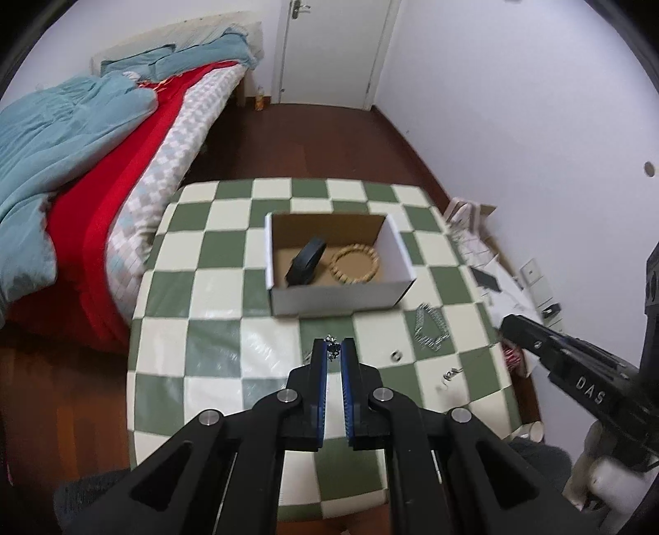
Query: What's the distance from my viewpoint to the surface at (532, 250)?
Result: 27.9 inches.
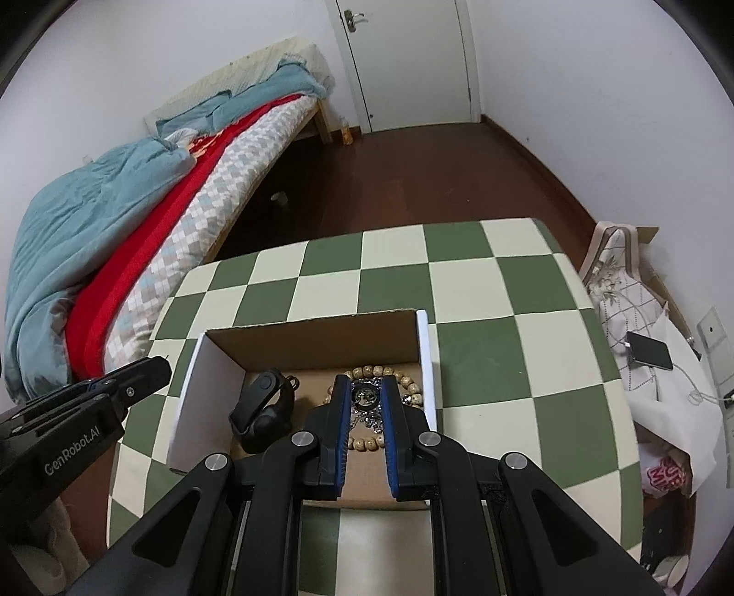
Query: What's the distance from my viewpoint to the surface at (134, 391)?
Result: 4.1 inches.
